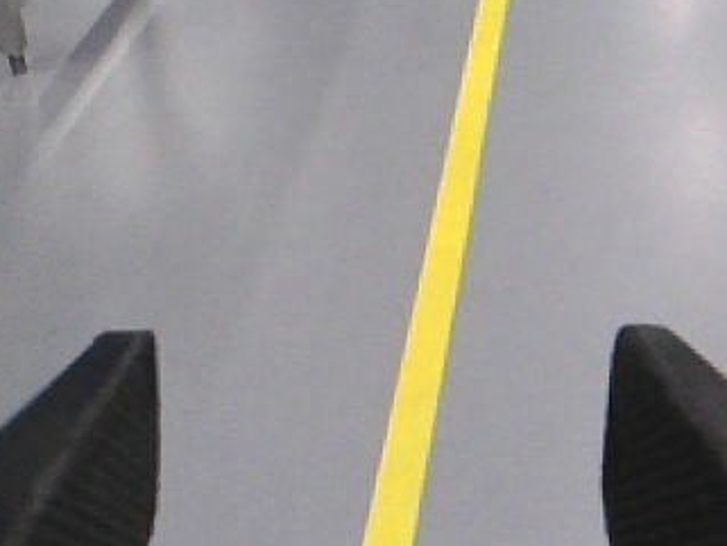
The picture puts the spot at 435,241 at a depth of 1.68 meters.
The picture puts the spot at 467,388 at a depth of 1.48 meters.
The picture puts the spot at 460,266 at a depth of 1.64 meters.
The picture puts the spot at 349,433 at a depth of 1.42 meters.
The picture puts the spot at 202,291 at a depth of 1.60 meters.
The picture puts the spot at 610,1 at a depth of 2.22 meters.
